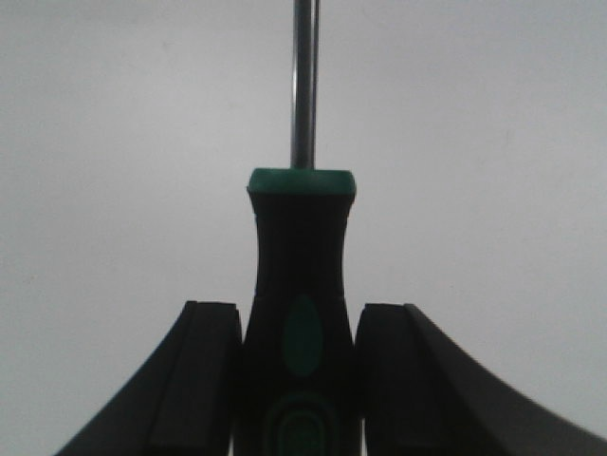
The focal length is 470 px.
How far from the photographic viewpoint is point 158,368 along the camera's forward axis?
0.271ft

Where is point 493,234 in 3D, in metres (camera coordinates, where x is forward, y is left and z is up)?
(0.348, -0.141, -0.016)

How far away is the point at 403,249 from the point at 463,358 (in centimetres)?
27.5

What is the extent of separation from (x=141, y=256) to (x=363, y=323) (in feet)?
1.086

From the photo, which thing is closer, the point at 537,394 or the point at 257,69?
the point at 537,394

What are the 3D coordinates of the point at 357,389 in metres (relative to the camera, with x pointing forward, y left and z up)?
(0.097, -0.011, -0.036)

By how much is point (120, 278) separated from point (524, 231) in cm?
31.8

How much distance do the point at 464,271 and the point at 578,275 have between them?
0.244ft

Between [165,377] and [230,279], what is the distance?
299 mm

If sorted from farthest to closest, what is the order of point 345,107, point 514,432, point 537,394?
point 345,107
point 537,394
point 514,432

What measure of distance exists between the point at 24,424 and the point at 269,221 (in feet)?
1.226

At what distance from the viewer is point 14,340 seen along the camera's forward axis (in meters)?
0.388

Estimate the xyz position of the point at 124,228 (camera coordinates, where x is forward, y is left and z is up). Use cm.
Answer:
(40.9, 15.4, -1.4)

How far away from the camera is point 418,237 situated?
35.8 cm

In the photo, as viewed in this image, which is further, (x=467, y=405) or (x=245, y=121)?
(x=245, y=121)

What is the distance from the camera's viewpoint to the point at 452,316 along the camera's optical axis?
1.091ft

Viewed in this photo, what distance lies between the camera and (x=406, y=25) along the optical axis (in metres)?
0.430

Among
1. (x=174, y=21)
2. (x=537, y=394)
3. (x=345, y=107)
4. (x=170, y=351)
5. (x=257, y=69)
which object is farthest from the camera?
(x=174, y=21)

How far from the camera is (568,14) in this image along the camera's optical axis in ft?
1.316

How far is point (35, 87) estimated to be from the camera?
489 millimetres

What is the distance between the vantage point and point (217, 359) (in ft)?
0.274

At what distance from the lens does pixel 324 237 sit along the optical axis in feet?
0.323

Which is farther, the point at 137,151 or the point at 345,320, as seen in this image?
the point at 137,151
